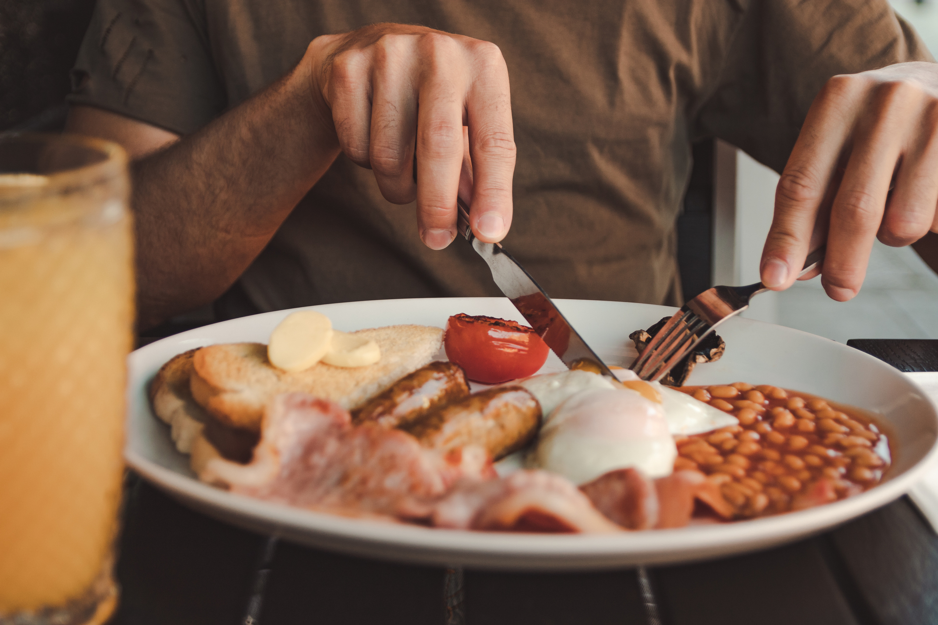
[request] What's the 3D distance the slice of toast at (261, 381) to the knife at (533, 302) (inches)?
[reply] 5.0 inches
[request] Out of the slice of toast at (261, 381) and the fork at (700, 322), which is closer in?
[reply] the slice of toast
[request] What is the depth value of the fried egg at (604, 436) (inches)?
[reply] 11.1 inches
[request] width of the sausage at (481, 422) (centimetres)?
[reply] 2.4 centimetres
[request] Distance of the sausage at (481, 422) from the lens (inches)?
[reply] 10.8 inches
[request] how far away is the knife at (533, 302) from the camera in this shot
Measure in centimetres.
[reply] 35.6 centimetres
